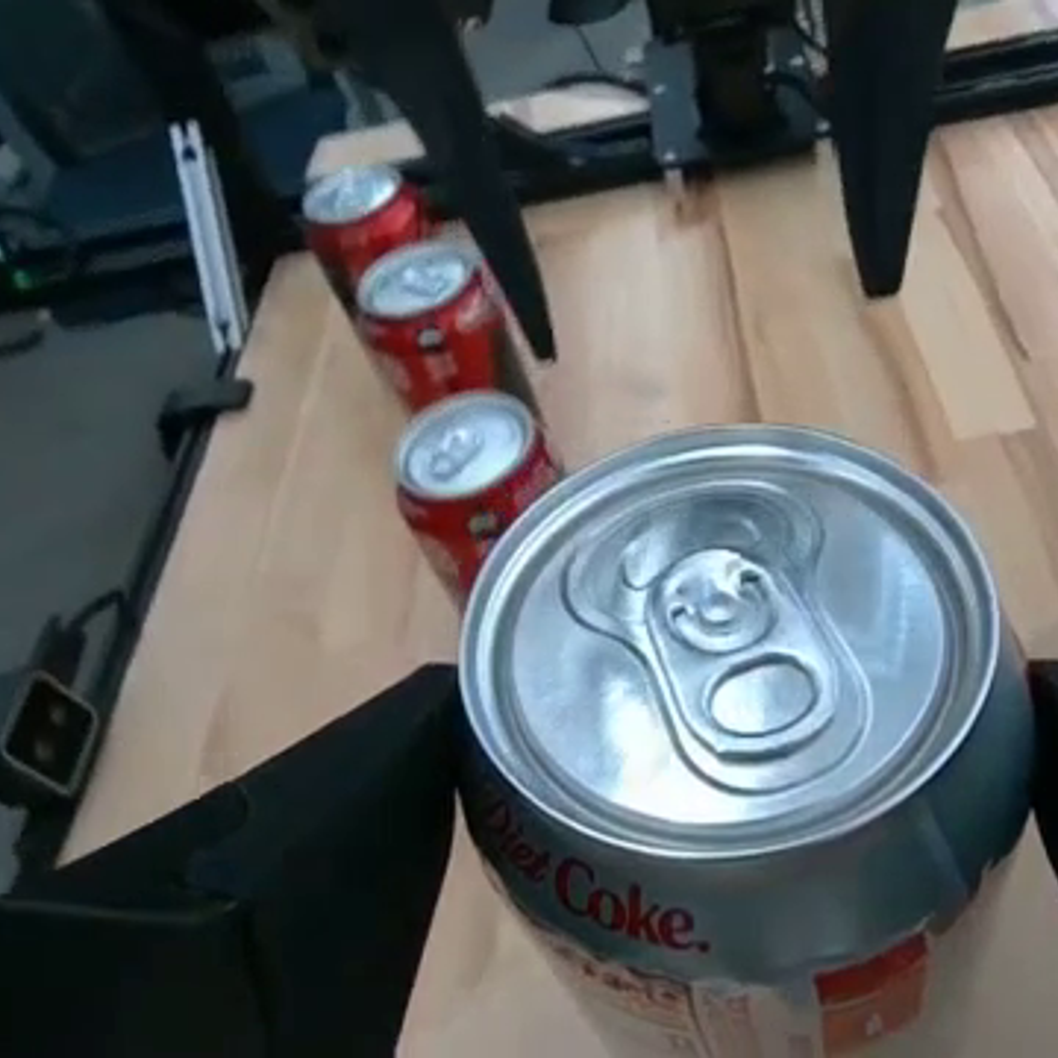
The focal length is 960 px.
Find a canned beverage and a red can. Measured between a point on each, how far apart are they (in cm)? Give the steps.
Canned beverage: pixel (745, 789), depth ≈ 8.3 cm
Red can: pixel (430, 321), depth ≈ 42.2 cm
Difference in the image plane ≈ 16.0 cm
Depth difference = 42.2 - 8.3 = 33.9 cm
Distance = √(difference in the image plane² + depth difference²) = √(16.0² + 33.9²) = 37.5 cm
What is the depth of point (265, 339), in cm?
64.8
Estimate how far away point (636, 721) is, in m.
0.089
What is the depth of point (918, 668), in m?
0.089
